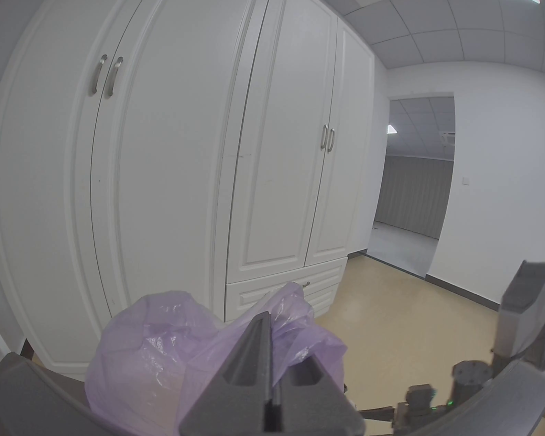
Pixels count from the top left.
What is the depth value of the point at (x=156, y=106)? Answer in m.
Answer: Approximately 0.365 m
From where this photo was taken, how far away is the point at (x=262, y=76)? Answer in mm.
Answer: Approximately 499 mm
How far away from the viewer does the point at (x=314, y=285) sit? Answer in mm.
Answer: Approximately 932 mm
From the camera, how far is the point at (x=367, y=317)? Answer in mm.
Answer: Approximately 1104 mm
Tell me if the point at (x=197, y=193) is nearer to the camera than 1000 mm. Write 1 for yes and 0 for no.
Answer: 1
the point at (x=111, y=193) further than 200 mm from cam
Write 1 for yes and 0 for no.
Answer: 1
